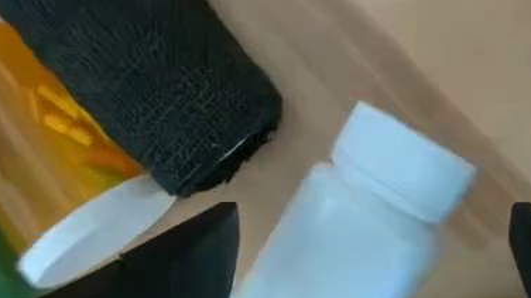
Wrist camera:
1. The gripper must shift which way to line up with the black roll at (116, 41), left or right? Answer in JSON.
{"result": "left"}
